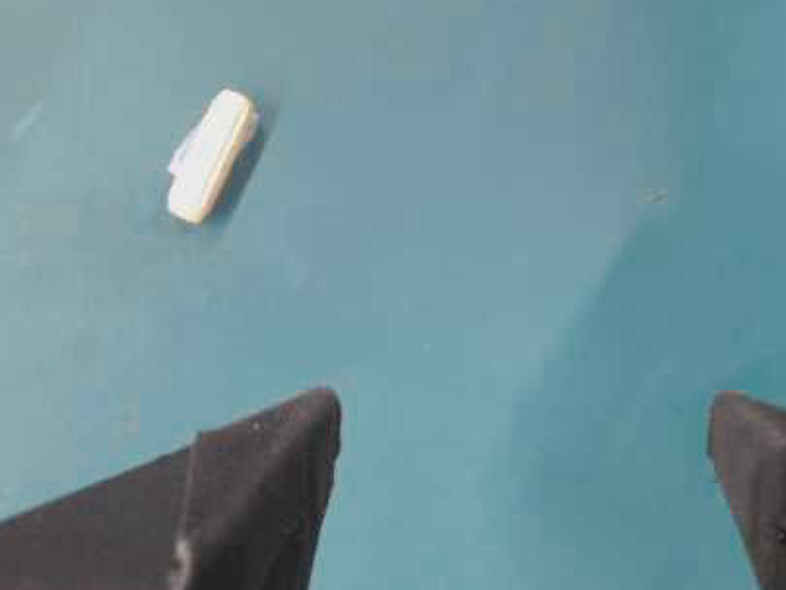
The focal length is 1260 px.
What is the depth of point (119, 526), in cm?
9.2
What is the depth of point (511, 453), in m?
0.22
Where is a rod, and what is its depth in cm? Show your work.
Position in the image: (212, 156)
Edges: (174, 216), (244, 93)
Apparent size = √((244 − 174)² + (216 − 93)²) = 142 px
Physical size ≈ 2.4 cm
Distance from the camera = focal length × physical size / apparent size = 1260 × 2.4 / 142 = 21.3 cm
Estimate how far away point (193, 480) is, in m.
0.10
